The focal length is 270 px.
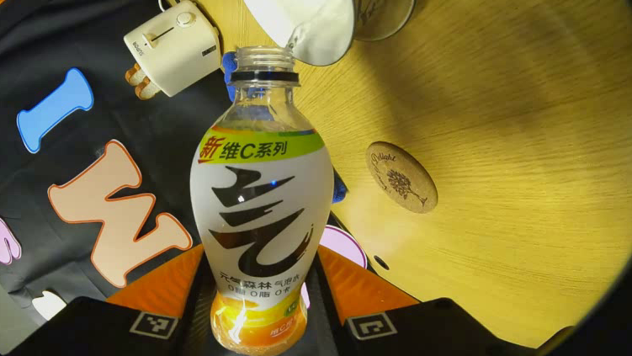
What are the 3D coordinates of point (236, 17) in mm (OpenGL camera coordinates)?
(-101, 251, -298)

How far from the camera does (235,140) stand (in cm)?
8.8

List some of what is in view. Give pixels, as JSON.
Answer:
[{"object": "water bottle", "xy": [262, 202]}, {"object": "round coaster", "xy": [402, 176]}]

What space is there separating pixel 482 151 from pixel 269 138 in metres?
0.14

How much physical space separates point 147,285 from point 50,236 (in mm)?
804

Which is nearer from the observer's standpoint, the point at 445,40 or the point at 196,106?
the point at 445,40

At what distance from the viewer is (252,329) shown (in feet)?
0.38

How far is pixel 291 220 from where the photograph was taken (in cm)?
9.2

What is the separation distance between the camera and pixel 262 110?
0.308 ft

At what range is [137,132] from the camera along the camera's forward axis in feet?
1.83

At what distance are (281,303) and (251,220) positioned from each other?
0.183 feet

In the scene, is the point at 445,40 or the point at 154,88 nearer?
the point at 445,40

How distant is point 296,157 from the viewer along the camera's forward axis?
0.298 feet

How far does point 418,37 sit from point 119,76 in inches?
28.34

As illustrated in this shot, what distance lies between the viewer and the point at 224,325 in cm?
12.0

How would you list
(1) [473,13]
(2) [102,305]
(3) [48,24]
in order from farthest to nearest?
(3) [48,24], (1) [473,13], (2) [102,305]

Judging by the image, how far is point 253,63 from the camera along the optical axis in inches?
3.51

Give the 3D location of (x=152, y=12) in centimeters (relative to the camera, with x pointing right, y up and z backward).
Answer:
(-43.4, 51.5, -50.4)
